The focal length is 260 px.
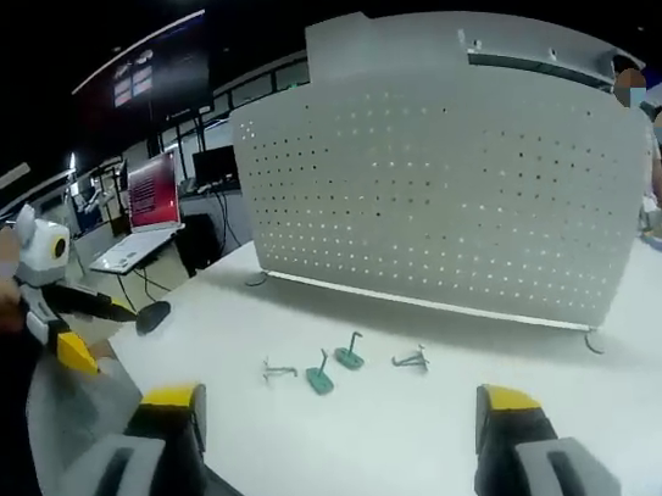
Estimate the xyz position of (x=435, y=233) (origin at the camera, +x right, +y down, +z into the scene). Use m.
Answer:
(0.151, -0.023, 0.350)

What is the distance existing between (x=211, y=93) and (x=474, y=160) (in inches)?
24.76

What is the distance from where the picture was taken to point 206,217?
2.461 meters

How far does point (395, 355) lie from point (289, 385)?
14.8 cm

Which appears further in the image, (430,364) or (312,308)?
(312,308)

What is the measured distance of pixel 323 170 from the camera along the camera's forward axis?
40.0cm

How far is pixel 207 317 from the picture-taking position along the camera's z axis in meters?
0.451

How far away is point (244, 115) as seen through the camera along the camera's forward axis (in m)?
0.429

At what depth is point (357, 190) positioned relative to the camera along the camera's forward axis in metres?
0.386

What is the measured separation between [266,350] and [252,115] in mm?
410

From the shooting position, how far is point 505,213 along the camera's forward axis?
0.285 metres

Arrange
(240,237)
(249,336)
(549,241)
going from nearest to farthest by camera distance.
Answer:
(549,241) < (249,336) < (240,237)

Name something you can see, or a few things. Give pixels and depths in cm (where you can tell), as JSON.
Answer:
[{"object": "green-based hook", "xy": [350, 356], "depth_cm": 32.3}, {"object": "mounting plate", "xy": [444, 200], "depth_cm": 32.5}, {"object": "laptop", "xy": [145, 212], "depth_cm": 73.4}, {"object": "wire hook", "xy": [411, 360]}]

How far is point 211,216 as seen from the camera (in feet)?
8.240

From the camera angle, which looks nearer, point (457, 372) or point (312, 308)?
point (457, 372)

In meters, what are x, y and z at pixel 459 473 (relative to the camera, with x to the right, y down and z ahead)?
(0.123, 0.214, 0.151)

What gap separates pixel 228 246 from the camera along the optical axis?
258.6 cm

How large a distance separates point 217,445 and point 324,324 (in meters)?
0.248
